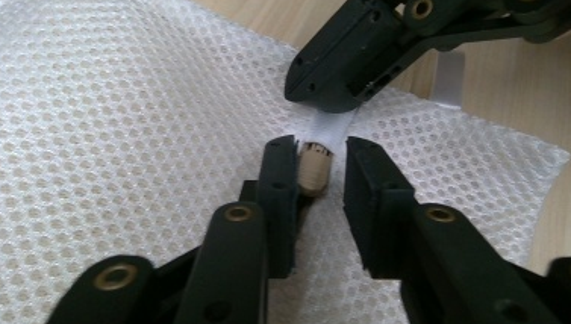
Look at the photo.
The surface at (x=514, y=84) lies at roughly 6in from the camera.
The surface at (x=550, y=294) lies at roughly 2in from the camera.
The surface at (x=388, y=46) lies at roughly 4in from the camera.
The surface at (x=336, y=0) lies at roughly 6in from the camera.
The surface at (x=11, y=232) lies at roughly 4in from the camera.
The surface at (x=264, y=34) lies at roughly 5in from the camera.
